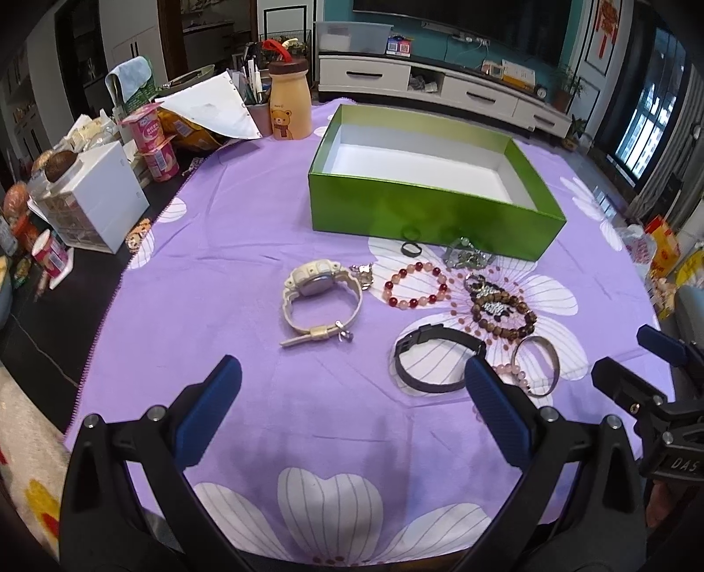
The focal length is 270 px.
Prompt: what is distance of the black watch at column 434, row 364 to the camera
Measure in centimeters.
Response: about 21.0 cm

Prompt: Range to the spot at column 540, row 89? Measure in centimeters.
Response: about 136.5 cm

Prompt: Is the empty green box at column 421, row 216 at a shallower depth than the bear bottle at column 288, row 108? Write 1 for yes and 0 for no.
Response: 1

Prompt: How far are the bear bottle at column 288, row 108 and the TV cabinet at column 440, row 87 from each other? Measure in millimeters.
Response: about 1700 mm

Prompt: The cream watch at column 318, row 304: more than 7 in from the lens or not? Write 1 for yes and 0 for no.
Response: 1

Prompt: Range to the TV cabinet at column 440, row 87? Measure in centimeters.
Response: about 146.7 cm

